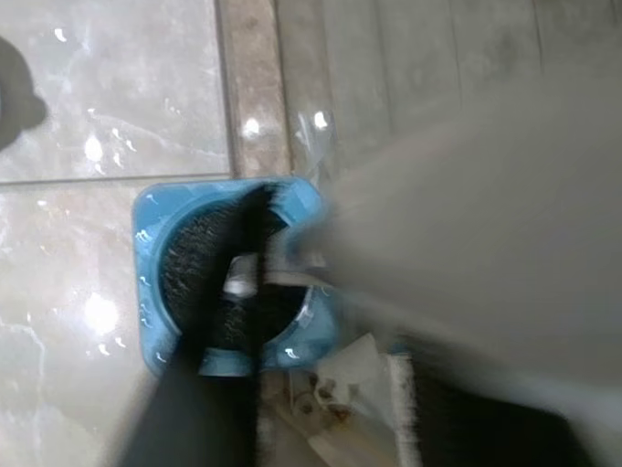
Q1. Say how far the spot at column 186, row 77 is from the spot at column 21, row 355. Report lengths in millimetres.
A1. Approx. 260 millimetres

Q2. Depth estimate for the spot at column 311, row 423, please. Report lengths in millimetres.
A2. Approx. 429 millimetres

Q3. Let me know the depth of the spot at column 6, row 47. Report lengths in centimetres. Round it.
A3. Approx. 47 centimetres

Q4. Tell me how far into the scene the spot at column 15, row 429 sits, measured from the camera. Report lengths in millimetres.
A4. Approx. 431 millimetres

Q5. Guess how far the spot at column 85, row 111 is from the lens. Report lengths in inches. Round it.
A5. Approx. 19 inches

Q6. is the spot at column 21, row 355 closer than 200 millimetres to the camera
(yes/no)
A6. No

